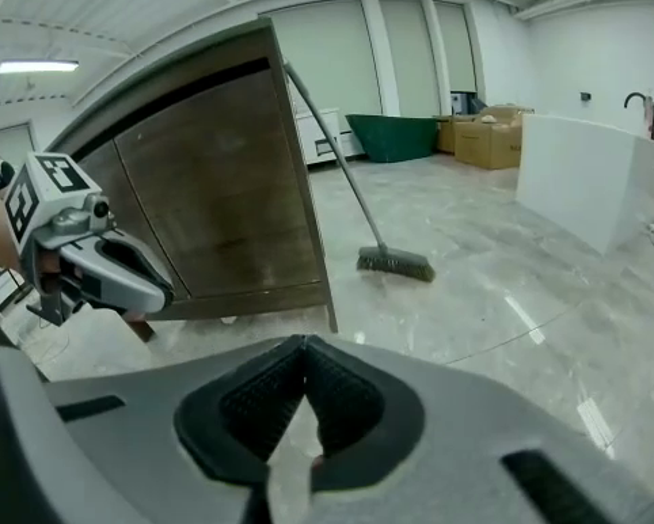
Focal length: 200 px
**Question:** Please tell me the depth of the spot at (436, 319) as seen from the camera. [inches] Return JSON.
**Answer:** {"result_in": 24.0}

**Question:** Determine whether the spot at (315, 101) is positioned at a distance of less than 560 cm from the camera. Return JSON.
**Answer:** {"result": true}

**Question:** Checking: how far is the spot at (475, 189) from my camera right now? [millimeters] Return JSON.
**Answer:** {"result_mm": 1384}

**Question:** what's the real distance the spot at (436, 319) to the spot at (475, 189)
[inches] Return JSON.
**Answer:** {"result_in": 52.9}

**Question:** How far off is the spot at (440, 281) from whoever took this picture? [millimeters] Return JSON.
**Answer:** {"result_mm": 733}

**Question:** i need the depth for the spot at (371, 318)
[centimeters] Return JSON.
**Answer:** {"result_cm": 65.9}

